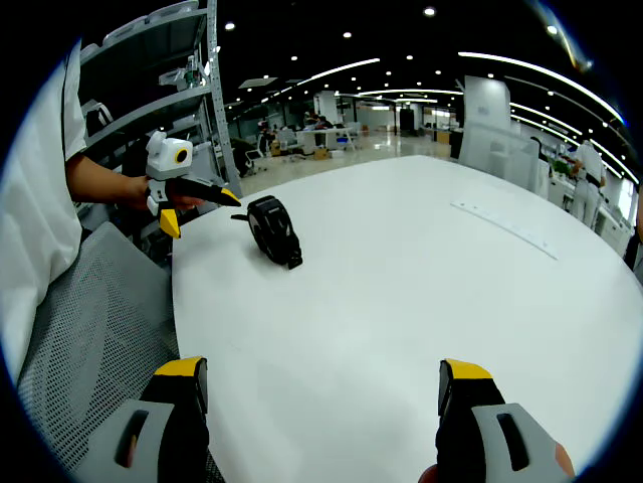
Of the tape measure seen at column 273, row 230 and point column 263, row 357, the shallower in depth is point column 263, row 357.
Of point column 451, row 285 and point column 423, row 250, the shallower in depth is point column 451, row 285.
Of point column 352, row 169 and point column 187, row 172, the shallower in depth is point column 187, row 172.
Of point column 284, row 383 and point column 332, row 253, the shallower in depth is point column 284, row 383.
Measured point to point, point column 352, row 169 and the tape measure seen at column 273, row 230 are 58.0 cm apart.
